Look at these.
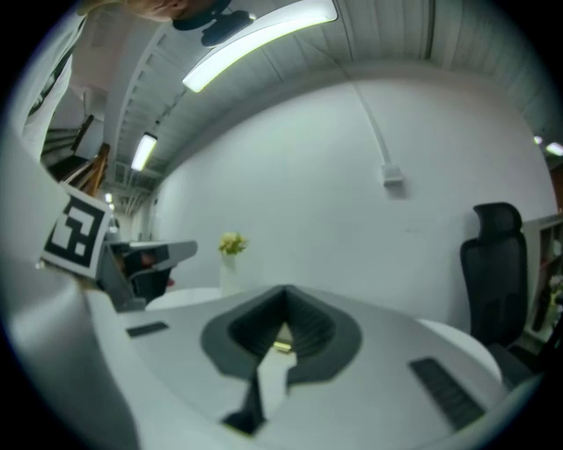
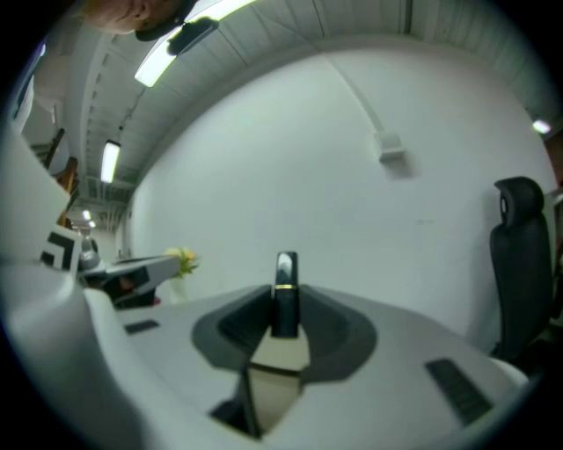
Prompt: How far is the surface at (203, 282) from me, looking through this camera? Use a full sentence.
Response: In this image, the depth of the surface at (203, 282) is roughly 62.2 cm.

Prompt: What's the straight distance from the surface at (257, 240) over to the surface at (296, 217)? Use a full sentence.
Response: The 3D distance between the surface at (257, 240) and the surface at (296, 217) comes to 18.0 cm.

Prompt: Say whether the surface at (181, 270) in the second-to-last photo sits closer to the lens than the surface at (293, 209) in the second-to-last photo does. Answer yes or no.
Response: no

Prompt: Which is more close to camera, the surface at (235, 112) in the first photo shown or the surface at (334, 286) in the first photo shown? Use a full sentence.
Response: Looking at the surface at (235, 112) in the first photo shown and the surface at (334, 286) in the first photo shown, what sits nearer the lens is the surface at (334, 286) in the first photo shown.

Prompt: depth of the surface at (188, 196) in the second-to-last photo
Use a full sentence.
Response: In camera coordinates, the surface at (188, 196) in the second-to-last photo has a depth of 136.3 cm.

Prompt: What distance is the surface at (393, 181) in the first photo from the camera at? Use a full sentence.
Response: From where the picture was taken, the surface at (393, 181) in the first photo is about 47.4 cm away.

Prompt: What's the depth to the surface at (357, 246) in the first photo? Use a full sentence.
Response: The estimated depth of the surface at (357, 246) in the first photo from the camera is 54.9 cm.

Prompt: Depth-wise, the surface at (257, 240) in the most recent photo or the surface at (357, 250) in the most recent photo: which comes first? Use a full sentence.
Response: Comparing how far the surface at (257, 240) in the most recent photo and the surface at (357, 250) in the most recent photo are from the camera, the nearer is the surface at (357, 250) in the most recent photo.

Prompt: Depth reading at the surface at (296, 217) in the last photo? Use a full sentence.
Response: From the lens, the surface at (296, 217) in the last photo is about 44.7 cm away.

